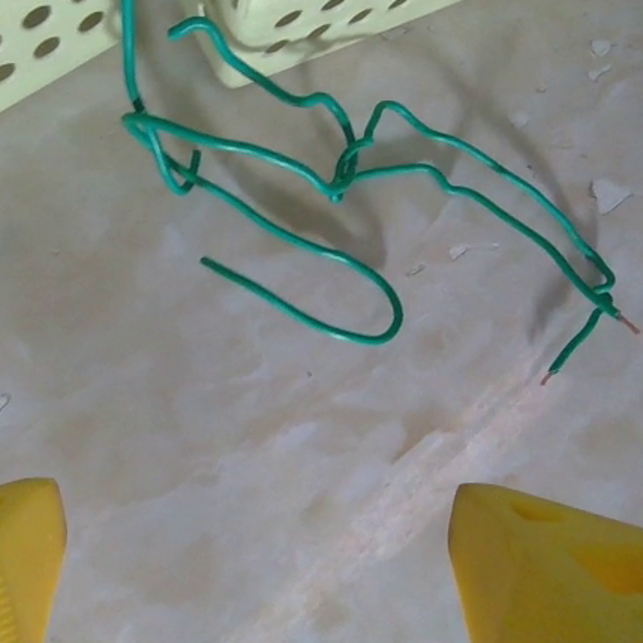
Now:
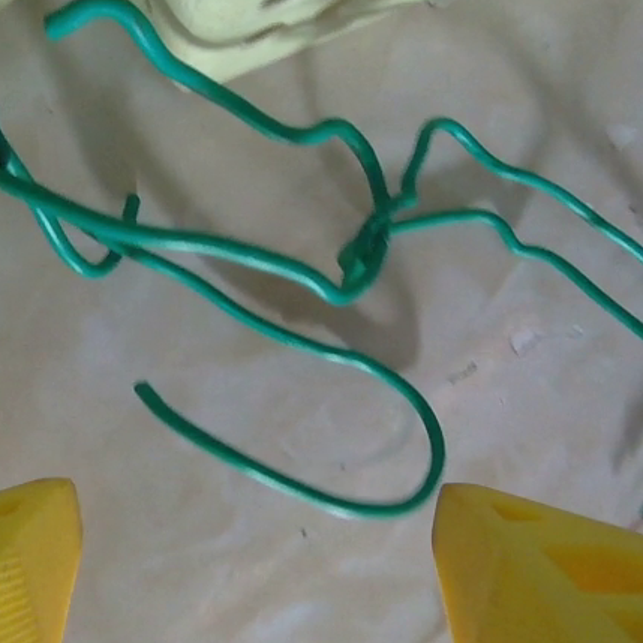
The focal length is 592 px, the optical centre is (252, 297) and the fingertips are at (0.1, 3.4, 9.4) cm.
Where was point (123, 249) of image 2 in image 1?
[194, 179]
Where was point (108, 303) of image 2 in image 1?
[181, 217]
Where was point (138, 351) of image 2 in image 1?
[199, 248]
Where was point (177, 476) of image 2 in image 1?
[225, 331]
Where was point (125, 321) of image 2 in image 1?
[191, 229]
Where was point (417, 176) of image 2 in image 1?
[374, 130]
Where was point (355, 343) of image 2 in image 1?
[342, 248]
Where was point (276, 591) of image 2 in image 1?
[291, 413]
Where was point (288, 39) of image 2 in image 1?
[292, 53]
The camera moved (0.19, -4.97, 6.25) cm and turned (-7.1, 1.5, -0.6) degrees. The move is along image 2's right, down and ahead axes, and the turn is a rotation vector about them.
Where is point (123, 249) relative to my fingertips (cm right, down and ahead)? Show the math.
Match in image 1: (194, 179)
Lens distortion: small
Corrected for the turn = (194, 179) rotated by (7.1, -1.5, 0.6) degrees = (178, 99)
Shift in y = 99 - 249 = -150 px
Pixels from centre = 99 - 297 = -198 px
Depth = (focal length * move down - pixels from centre * move ahead) / shift = (592 * (-4.97) - (-198) * 6.25) / (-150) = (-2942.24 - (-1237.5)) / (-150) = -1704.74 / (-150) = 11.4 cm
Right of the camera = (x - centre x) * depth / focal length = (123 - 252) * 11.4 / 592 = -2.5 cm
Down from the camera = (y - centre y) * depth / focal length = (249 - 297) * 11.4 / 592 = -0.9 cm
From the fingertips = (right, down, depth) - fingertips = (-2.5, -0.9, 11.4) - (0.1, 3.4, 9.4) = (-2.6, -4.3, 2.0) cm
Between the fingers? no
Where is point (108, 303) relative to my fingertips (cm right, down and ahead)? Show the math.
Match in image 1: (181, 217)
Lens distortion: small
Corrected for the turn = (181, 217) rotated by (7.1, -1.5, 0.6) degrees = (164, 139)
Shift in y = 139 - 303 = -164 px
Pixels from centre = 139 - 297 = -158 px
Depth = (focal length * move down - pixels from centre * move ahead) / shift = (592 * (-4.97) - (-158) * 6.25) / (-164) = (-2942.24 - (-987.5)) / (-164) = -1954.74 / (-164) = 11.9 cm
Right of the camera = (x - centre x) * depth / focal length = (108 - 252) * 11.9 / 592 = -2.9 cm
Down from the camera = (y - centre y) * depth / focal length = (303 - 297) * 11.9 / 592 = 0.1 cm
From the fingertips = (right, down, depth) - fingertips = (-2.9, 0.1, 11.9) - (0.1, 3.4, 9.4) = (-3.0, -3.3, 2.5) cm
Between the fingers? no
